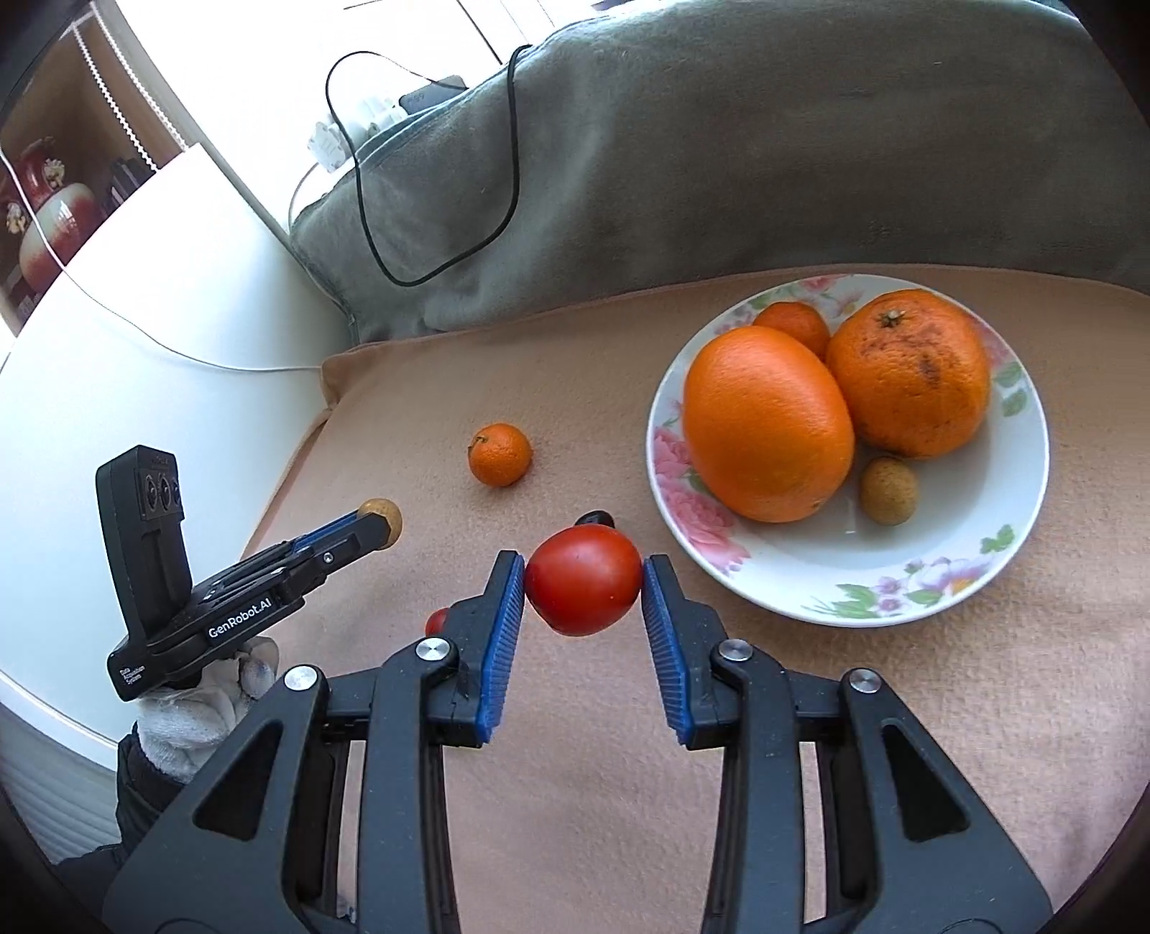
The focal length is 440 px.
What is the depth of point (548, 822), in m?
0.129
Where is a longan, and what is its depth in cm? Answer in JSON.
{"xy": [888, 491], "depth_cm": 13.1}
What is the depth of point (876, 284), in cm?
17.9
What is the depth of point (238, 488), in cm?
38.0
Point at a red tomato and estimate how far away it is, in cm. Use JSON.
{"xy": [583, 578], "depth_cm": 11.0}
